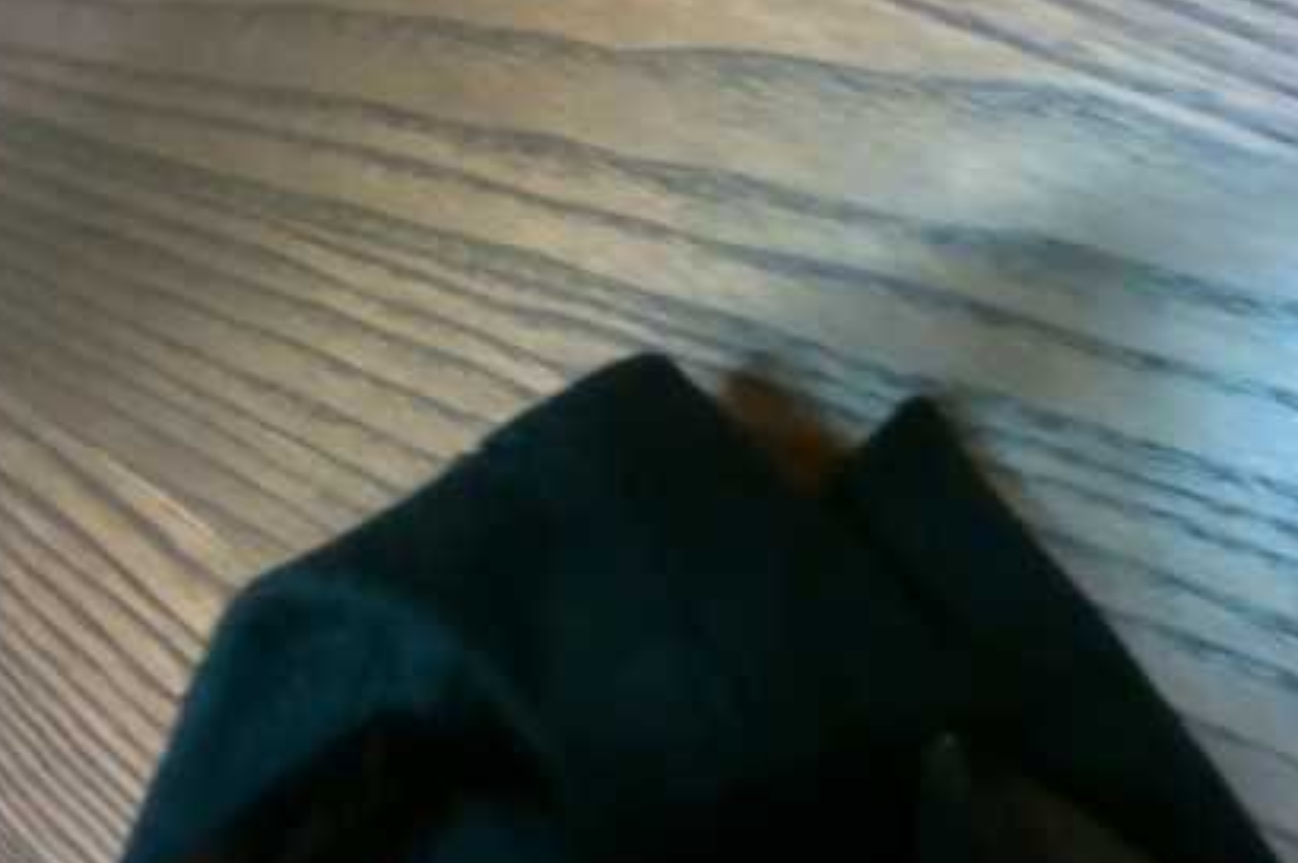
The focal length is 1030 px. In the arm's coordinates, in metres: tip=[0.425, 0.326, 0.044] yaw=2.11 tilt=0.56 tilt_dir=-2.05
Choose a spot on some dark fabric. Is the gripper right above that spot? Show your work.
Dark fabric: at (718, 632)
Spot straight below the gripper: (676, 761)
Gap right in the image: about 0.002 m
Gap up in the image: about 0.011 m
Image right, in the arm's axes = (cos(yaw), sin(yaw)) = (cos(2.11), sin(2.11)) = (-0.513, 0.858)
Image up, in the arm's axes = (-sin(yaw), cos(yaw)) = (-0.858, -0.513)
Move = gap right * image right + gap up * image up = 0.002 * (-0.513, 0.858) + 0.011 * (-0.858, -0.513) = (-0.010, -0.004) m
Target = tip + move = (0.425, 0.326) + (-0.010, -0.004) = (0.415, 0.322) m
Length of the move = sqrt((-0.010)^2 + (-0.004)^2) = 0.011 m
Lined up (within 0.02 m)? 0.011 < 0.02, so yes
